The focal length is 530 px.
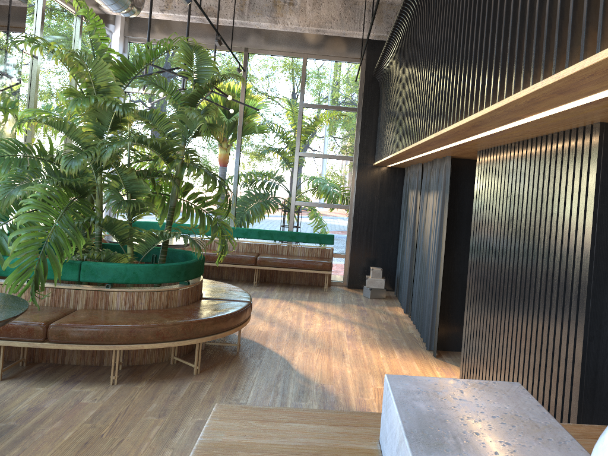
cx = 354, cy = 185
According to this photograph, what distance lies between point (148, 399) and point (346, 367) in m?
1.72

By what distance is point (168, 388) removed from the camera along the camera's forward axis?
13.1ft

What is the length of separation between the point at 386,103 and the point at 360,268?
2.73m

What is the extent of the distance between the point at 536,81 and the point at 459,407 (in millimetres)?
1394

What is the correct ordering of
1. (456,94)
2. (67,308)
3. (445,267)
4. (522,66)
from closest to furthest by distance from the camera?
1. (522,66)
2. (456,94)
3. (67,308)
4. (445,267)

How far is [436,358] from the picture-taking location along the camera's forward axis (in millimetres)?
5234

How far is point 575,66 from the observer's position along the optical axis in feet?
5.31

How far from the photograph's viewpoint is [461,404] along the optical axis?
1.06m

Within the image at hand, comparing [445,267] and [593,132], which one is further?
[445,267]

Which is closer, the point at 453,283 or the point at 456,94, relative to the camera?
the point at 456,94

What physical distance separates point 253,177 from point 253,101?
4.13 ft

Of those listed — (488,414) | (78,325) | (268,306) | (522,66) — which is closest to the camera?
(488,414)

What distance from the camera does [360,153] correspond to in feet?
28.2

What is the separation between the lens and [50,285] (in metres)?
4.31

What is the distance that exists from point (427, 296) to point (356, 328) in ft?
3.22

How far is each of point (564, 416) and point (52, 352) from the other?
3.90 m

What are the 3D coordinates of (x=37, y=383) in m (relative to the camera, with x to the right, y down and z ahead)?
(-2.34, 1.46, 3.89)

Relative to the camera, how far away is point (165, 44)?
5578 millimetres

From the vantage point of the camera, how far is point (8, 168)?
14.8ft

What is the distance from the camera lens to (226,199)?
516cm

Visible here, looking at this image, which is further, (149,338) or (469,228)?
(469,228)

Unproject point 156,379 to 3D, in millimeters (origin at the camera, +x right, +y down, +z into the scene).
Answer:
(-1556, 1522, 4152)

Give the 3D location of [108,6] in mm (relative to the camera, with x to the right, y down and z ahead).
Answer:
(-2864, -2087, 6146)
